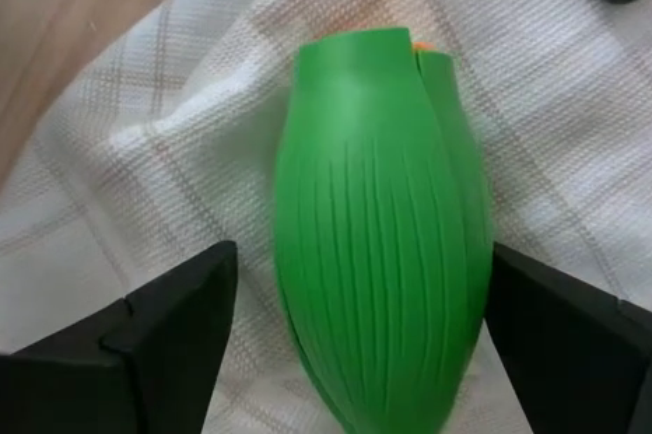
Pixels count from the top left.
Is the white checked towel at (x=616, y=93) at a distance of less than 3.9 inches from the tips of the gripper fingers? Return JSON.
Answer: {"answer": true}
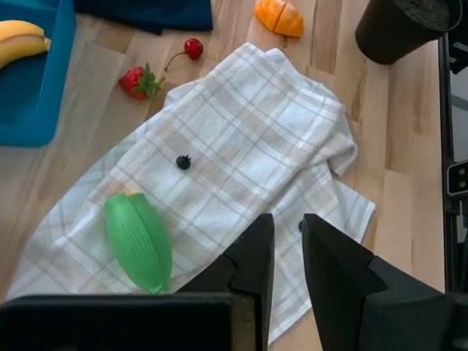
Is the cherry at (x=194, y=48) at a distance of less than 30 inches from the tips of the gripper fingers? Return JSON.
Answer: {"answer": true}
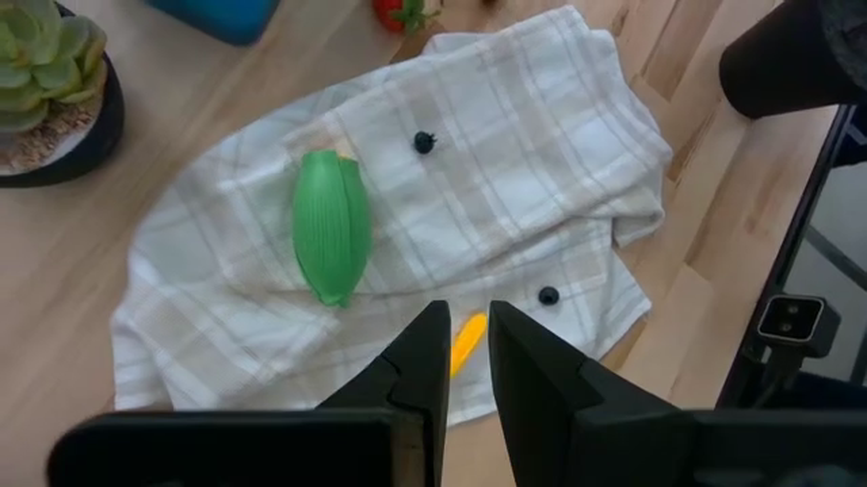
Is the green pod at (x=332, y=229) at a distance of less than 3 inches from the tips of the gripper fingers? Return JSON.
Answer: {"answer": false}
